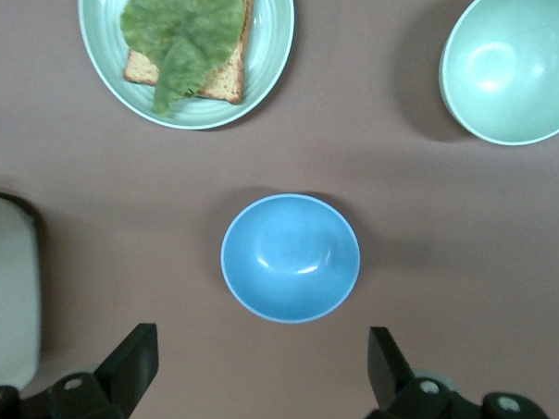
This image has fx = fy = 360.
Could you estimate how far the spot at pixel (534,268) is from the camera, in mm?
389 mm

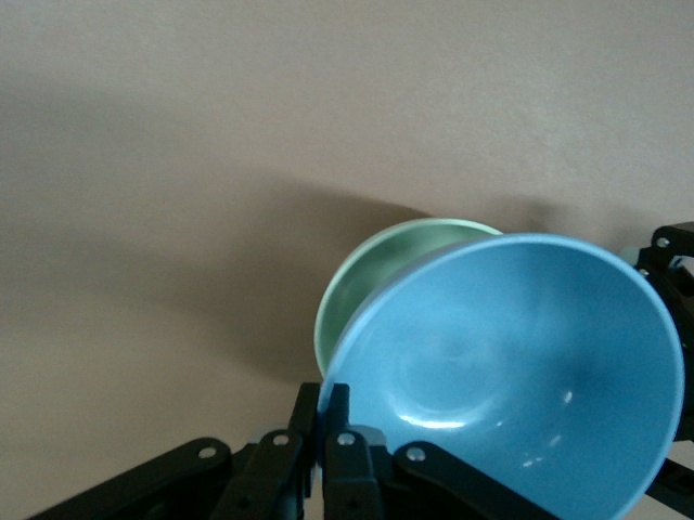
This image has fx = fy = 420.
Could you estimate how far the spot at pixel (594,40) is from the camera, in mm?
239 mm

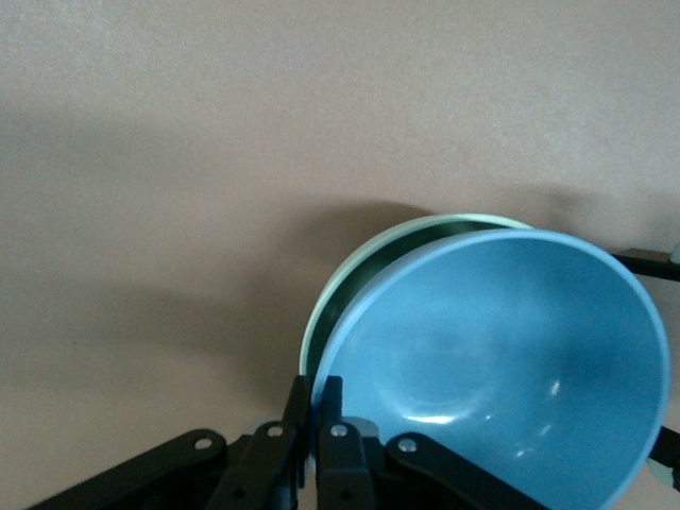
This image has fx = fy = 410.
Could you estimate how far the spot at pixel (493,434) is from the camera, in mm?
193 mm

